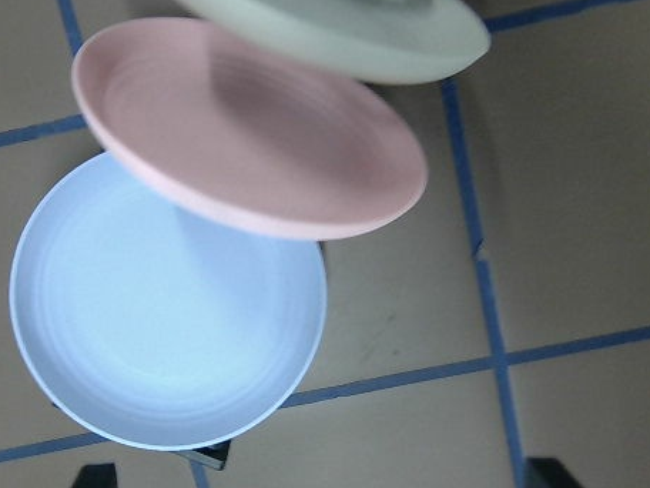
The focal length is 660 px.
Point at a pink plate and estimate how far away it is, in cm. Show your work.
Position in the image: (267, 144)
Endpoints: (74, 66), (414, 202)
Size in the image = √((414 - 74)² + (202 - 66)²) = 366 px
Physical size ≈ 18.9 cm
Distance from the camera = focal length × physical size / size in the image = 660 × 18.9 / 366 = 34.1 cm
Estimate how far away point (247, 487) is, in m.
0.512
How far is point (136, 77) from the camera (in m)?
0.373
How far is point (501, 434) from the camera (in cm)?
50.1
